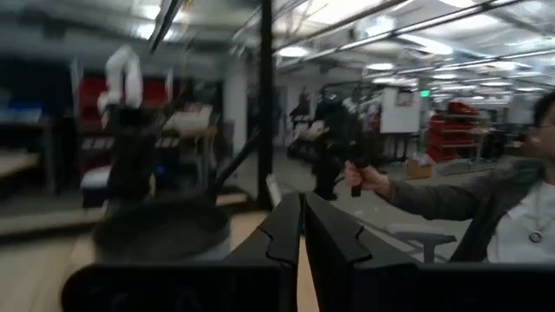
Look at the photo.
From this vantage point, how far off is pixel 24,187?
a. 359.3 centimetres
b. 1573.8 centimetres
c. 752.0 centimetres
a
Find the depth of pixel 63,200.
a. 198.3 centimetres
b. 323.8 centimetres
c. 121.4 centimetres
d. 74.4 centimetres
b
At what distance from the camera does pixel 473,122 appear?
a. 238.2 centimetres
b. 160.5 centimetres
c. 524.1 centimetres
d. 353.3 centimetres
c
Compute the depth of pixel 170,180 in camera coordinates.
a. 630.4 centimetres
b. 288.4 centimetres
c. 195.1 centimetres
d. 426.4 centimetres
b
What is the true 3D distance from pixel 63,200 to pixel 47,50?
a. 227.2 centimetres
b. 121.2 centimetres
a
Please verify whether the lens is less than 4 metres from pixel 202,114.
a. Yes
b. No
a
